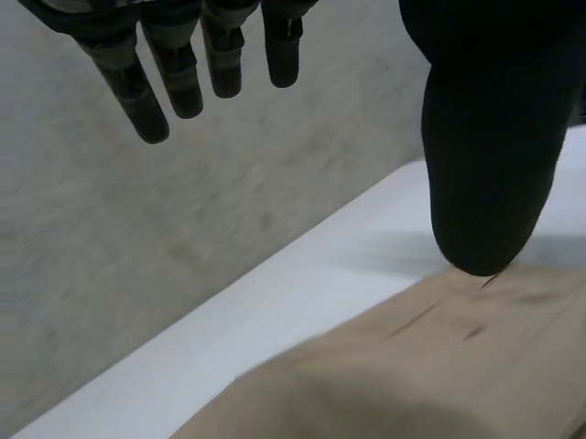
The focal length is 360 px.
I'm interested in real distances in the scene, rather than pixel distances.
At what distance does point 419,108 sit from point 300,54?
0.393m

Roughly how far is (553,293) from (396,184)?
548 mm

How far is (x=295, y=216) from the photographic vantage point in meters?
0.792

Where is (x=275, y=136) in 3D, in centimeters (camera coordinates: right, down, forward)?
(-4.0, -18.4, 76.8)

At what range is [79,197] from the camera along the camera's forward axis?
58.2 centimetres

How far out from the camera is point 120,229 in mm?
613

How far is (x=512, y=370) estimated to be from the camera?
0.244 metres

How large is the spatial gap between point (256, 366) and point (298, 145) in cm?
52.1

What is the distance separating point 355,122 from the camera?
0.880 metres

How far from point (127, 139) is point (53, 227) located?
0.186 meters

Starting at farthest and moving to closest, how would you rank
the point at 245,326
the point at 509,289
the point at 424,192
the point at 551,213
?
the point at 424,192 → the point at 245,326 → the point at 551,213 → the point at 509,289

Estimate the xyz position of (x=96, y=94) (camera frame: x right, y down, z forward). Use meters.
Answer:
(-0.329, -0.214, 0.595)

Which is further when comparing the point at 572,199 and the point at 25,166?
the point at 25,166

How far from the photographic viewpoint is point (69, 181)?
1.885ft

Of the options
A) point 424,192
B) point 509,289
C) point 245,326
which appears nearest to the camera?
point 509,289

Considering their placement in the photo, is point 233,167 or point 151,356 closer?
point 151,356

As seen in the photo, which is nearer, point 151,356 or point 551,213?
point 551,213

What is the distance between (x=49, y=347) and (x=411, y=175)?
0.778 metres

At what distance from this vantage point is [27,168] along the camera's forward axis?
1.794 feet

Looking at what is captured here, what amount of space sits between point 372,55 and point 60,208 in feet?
2.547

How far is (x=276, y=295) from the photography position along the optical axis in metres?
0.550

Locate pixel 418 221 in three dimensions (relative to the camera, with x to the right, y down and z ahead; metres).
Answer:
(0.195, -0.001, 0.560)

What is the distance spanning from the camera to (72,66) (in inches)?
22.78
